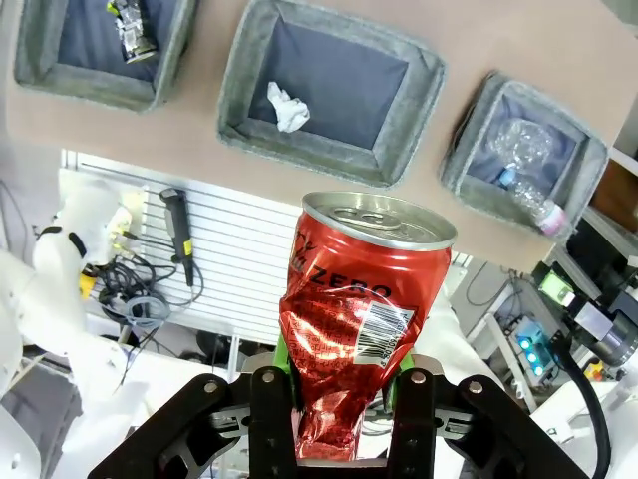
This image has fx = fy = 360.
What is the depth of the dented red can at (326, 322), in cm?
11.9
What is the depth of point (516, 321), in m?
1.717
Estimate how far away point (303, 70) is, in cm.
50.3
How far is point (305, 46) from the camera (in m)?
0.480
